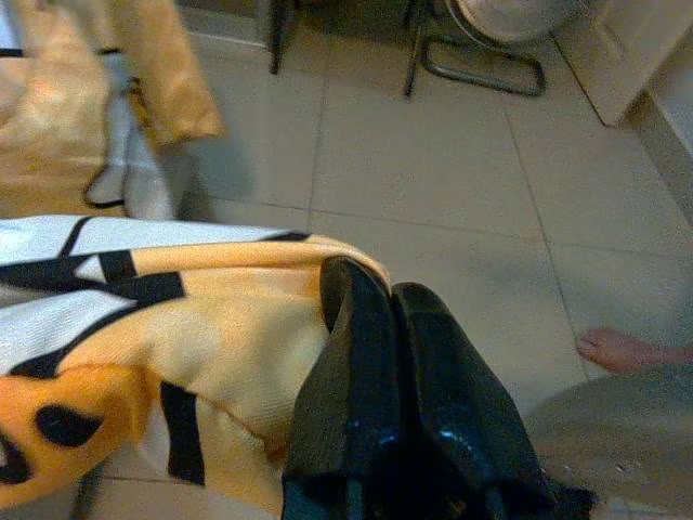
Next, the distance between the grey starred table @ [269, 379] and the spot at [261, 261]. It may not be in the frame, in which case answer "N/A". N/A
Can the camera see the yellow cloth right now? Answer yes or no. Yes
